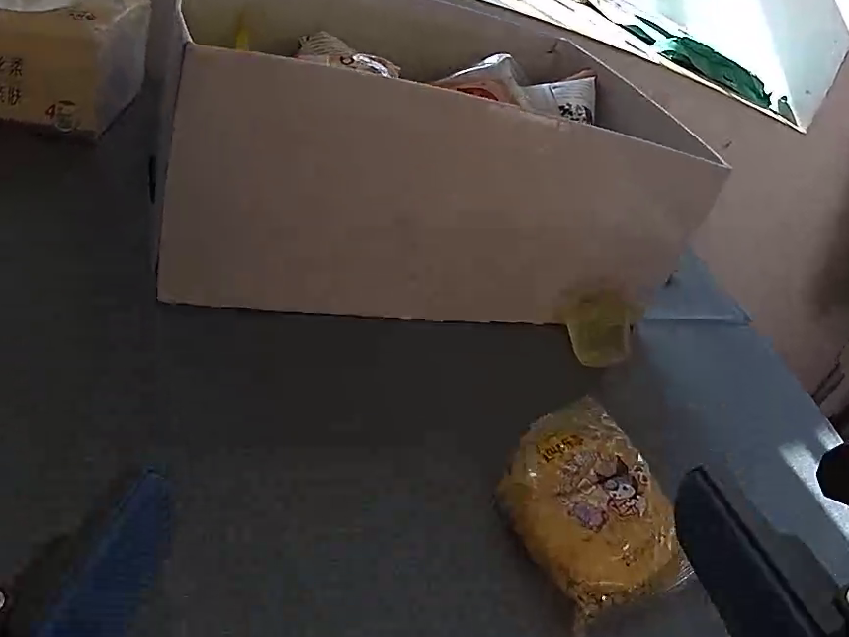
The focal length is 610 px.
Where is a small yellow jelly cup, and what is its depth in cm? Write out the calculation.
Pixel: (597, 321)
Opposite edges: (590, 294), (614, 363)
Size in pixels = √((614 − 590)² + (363 − 294)²) = 73 px
Physical size ≈ 4.1 cm
Depth = focal length × physical size / size in pixels = 610 × 4.1 / 73 = 34.3 cm
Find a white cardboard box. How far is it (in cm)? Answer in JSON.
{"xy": [422, 213], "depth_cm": 26.2}
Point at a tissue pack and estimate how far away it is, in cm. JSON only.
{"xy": [42, 64], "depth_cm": 29.0}
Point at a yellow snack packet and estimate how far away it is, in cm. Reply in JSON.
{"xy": [590, 514], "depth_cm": 21.8}
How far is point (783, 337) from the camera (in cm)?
100.9
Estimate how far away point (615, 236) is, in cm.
31.1
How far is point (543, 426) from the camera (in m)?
0.257
